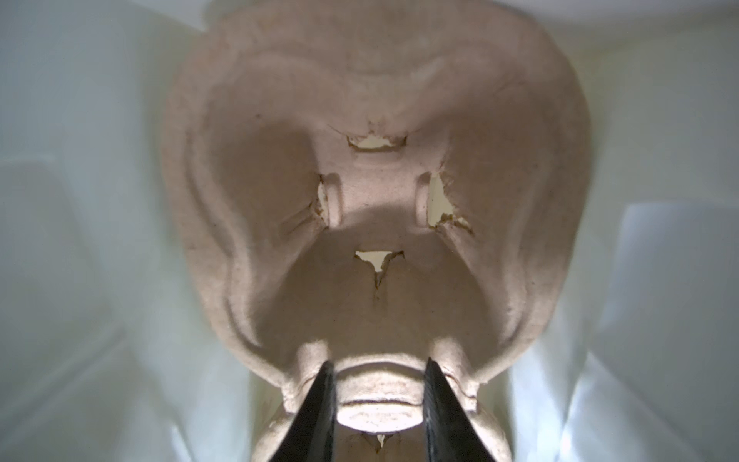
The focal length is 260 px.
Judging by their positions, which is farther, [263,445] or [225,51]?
[263,445]

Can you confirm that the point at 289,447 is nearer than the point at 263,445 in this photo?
Yes

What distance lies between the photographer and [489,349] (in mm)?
96

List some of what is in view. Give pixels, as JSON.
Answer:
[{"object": "brown pulp cup carrier", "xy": [372, 199]}]

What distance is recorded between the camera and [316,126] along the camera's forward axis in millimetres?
86

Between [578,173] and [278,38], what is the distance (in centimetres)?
9.2

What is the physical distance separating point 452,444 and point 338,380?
43mm

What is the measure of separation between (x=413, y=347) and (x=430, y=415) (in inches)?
0.83

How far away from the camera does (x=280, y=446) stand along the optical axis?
0.06 metres

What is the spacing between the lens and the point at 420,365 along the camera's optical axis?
0.09m

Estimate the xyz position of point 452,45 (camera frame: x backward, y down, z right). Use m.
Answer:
(-0.061, -0.040, 0.017)

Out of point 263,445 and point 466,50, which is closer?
point 466,50

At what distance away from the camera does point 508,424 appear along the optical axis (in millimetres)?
261

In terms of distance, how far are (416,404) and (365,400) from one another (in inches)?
0.72

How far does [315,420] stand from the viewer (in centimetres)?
6.8

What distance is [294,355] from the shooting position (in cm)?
9.7

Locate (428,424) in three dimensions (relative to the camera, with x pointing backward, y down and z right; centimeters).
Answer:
(-7.9, 5.6, 1.5)

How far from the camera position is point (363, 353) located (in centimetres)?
9.1
